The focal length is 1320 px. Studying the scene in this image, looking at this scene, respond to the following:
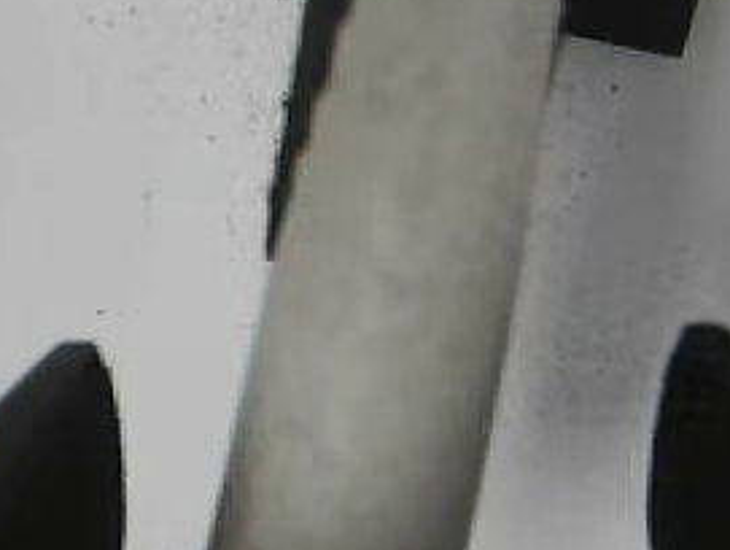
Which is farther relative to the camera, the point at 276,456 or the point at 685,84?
the point at 685,84

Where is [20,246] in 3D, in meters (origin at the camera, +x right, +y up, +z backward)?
(-0.063, 0.005, -0.246)

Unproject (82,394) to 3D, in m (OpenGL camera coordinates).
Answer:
(-0.022, -0.009, -0.107)

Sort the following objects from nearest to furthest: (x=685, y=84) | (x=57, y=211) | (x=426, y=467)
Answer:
1. (x=426, y=467)
2. (x=685, y=84)
3. (x=57, y=211)

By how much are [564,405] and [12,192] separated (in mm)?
108

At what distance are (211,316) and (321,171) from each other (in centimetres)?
16.5

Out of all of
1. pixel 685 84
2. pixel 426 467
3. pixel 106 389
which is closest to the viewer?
pixel 426 467

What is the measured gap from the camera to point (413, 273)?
0.083 meters

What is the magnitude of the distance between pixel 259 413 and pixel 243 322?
6.24 inches

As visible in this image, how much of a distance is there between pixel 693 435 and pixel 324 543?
1.42 inches

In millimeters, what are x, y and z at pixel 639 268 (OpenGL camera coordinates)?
(49, 1, -234)

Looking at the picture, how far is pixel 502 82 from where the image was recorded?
3.20 inches

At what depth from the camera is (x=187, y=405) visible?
0.256 metres

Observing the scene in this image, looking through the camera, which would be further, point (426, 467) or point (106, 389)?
point (106, 389)

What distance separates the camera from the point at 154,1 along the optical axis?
8.83 inches

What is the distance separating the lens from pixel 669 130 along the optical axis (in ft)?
0.730

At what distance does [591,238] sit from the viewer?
0.232 metres

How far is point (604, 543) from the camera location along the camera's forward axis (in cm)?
25.7

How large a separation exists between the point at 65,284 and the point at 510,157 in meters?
0.178

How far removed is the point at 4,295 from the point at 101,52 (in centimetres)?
5.2

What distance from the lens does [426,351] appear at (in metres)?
0.084

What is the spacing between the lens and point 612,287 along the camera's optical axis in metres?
0.236

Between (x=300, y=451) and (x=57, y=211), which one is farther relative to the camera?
(x=57, y=211)
